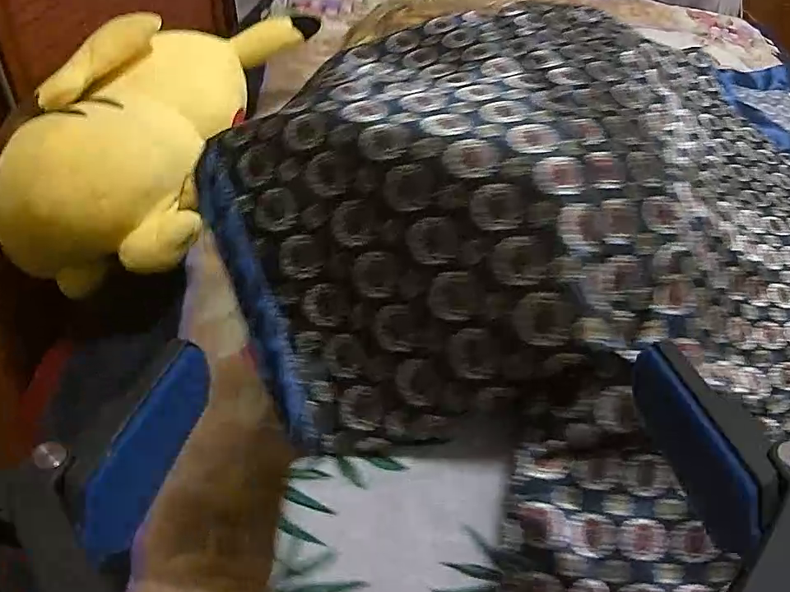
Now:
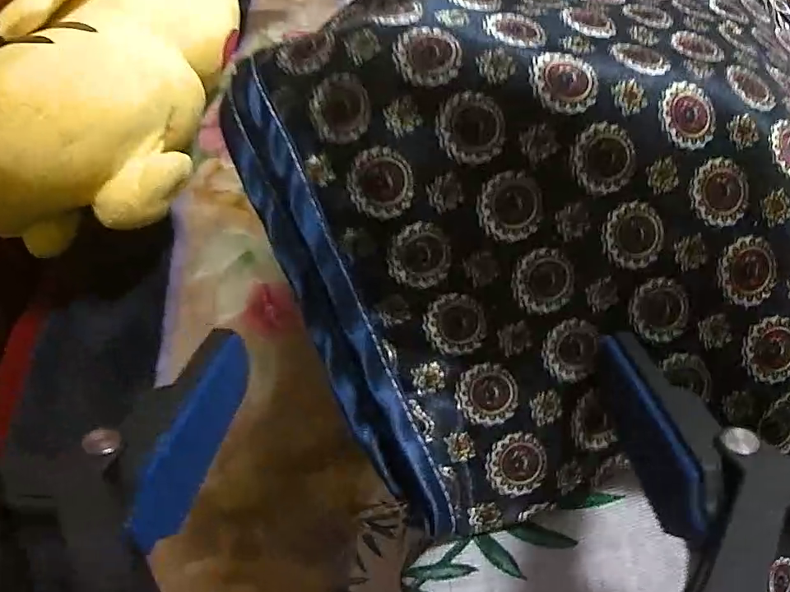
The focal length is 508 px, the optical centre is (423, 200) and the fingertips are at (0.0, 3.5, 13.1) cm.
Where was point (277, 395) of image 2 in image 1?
[265, 419]
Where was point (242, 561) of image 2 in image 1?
[224, 557]
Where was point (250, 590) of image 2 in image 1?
[227, 583]
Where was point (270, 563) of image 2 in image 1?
[248, 561]
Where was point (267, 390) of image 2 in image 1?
[257, 414]
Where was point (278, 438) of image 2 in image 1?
[265, 457]
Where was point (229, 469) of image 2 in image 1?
[220, 481]
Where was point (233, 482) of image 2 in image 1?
[225, 491]
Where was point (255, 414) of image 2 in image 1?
[246, 435]
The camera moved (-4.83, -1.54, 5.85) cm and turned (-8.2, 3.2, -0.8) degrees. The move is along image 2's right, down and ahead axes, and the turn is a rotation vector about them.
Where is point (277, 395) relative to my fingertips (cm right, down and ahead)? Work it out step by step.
In image 1: (265, 419)
Lens distortion: too large to triangulate
Depth by eye ~ 33.8 cm
Right of the camera ~ -10.5 cm
Down from the camera ~ 14.1 cm
From the fingertips = (right, down, depth) - fingertips = (-10.5, 14.1, 33.8) - (0.0, 3.5, 13.1) = (-10.5, 10.6, 20.7) cm
Between the fingers? no
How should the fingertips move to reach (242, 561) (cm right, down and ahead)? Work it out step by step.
In image 1: (224, 557)
Lens distortion: too large to triangulate
Depth by eye ~ 25.6 cm
Right of the camera ~ -11.9 cm
Down from the camera ~ 23.8 cm
From the fingertips = (right, down, depth) - fingertips = (-11.9, 23.8, 25.6) - (0.0, 3.5, 13.1) = (-11.9, 20.3, 12.5) cm
Between the fingers? no
